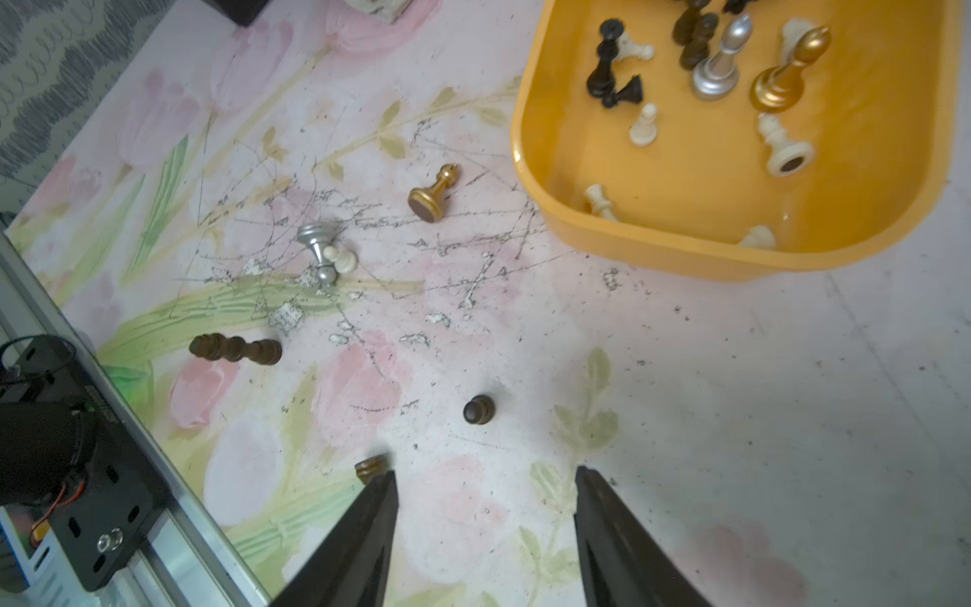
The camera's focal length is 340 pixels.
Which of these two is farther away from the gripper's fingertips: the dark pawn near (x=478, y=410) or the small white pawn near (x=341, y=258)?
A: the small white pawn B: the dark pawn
A
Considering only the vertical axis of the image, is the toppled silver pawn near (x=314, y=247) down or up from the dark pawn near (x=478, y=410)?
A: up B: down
A
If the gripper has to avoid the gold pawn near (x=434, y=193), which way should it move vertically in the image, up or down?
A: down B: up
A
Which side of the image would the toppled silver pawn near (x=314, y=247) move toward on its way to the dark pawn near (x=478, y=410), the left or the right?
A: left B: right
B
